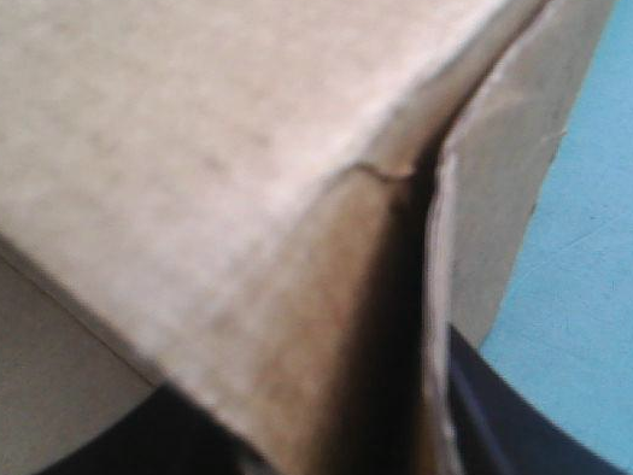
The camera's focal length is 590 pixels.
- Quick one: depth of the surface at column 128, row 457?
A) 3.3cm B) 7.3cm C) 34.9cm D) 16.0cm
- B) 7.3cm
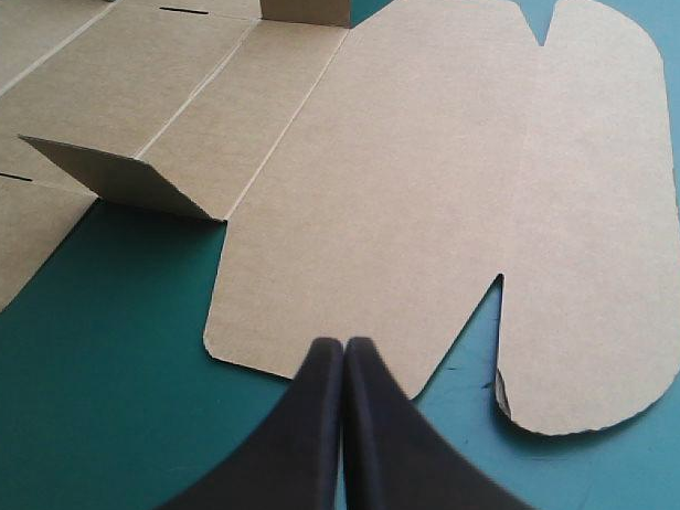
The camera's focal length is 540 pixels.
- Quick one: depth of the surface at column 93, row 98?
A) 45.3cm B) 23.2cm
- A) 45.3cm
